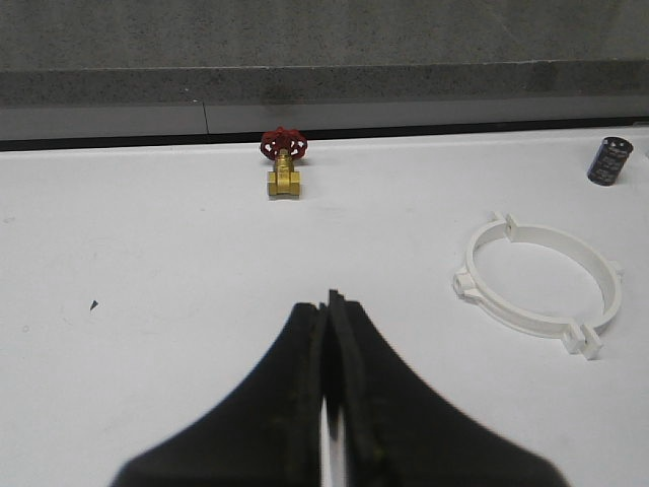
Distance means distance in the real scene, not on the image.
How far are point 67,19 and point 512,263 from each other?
0.577 m

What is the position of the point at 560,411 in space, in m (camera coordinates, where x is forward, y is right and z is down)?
(0.360, 0.169, 0.137)

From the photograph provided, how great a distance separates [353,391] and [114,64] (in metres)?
0.530

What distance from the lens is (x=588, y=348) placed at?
0.397 m

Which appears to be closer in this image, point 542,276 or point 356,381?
point 356,381

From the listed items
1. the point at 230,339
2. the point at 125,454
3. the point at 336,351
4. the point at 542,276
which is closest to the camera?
the point at 336,351

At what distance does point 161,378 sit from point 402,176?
12.82 inches

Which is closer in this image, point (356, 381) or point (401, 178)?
point (356, 381)

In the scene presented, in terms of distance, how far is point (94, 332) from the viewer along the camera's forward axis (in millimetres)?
398

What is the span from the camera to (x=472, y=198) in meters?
0.531

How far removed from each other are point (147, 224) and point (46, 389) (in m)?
0.175

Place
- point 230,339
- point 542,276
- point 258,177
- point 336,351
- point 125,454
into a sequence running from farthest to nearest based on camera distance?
point 258,177 > point 542,276 > point 230,339 > point 125,454 > point 336,351

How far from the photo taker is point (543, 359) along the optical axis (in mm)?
391

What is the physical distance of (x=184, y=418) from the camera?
349mm

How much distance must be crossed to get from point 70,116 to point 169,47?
0.133 metres

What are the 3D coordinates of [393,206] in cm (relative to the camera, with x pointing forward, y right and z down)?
(52.0, 7.2, -1.5)

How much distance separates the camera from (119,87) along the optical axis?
53.0 cm

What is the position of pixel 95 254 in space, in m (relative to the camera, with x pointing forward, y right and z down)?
(0.459, -0.211, 0.030)

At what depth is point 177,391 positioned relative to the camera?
1.195ft

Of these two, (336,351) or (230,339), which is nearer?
(336,351)

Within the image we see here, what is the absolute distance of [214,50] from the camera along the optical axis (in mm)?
555

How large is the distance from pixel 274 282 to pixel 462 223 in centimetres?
20.1

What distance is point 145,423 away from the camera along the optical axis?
1.135 feet
